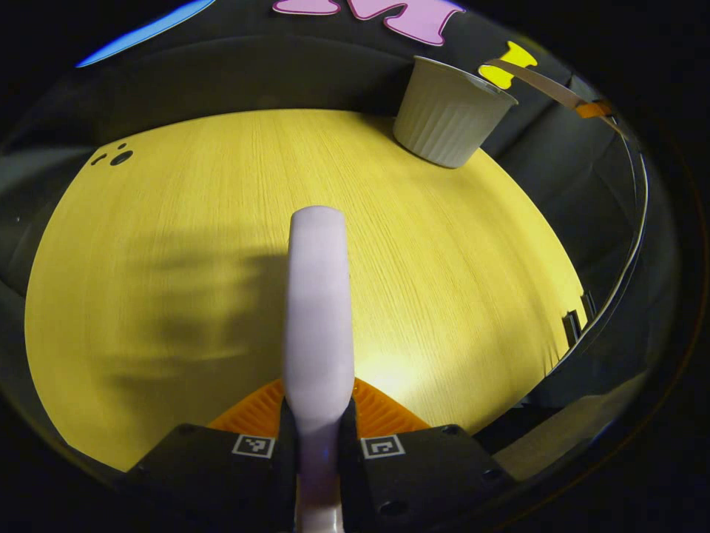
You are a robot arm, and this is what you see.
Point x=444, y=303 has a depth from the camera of 272 millimetres.
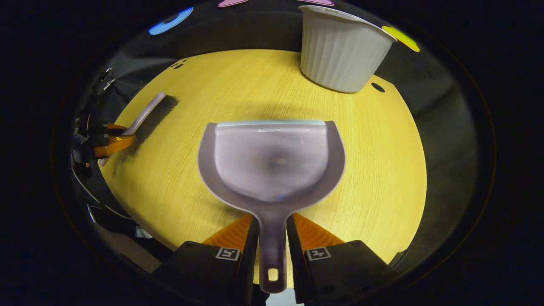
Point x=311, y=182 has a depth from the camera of 160 millimetres.
